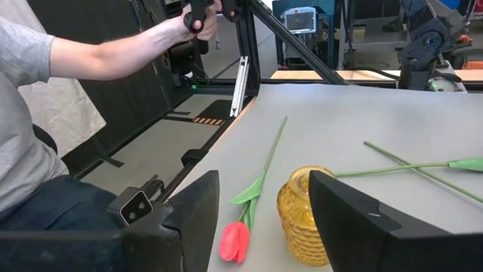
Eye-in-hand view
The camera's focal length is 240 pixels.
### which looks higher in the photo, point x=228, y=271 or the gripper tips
The gripper tips

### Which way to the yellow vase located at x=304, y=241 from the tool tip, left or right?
Right

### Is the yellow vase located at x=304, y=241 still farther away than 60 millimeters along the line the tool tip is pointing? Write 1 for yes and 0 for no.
1

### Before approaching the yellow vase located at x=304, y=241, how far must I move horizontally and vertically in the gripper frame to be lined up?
Right: 48 millimeters / down: 119 millimeters

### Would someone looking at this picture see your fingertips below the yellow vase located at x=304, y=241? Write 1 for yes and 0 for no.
0

